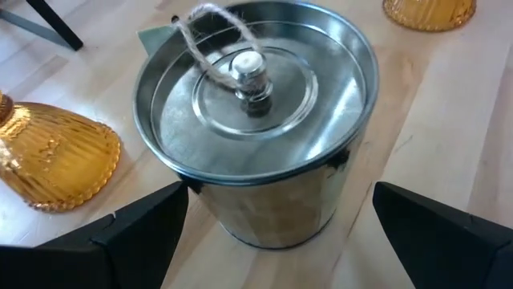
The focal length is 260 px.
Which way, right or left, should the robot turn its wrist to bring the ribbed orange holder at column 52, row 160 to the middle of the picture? Left
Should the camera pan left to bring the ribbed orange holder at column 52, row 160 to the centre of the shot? Yes
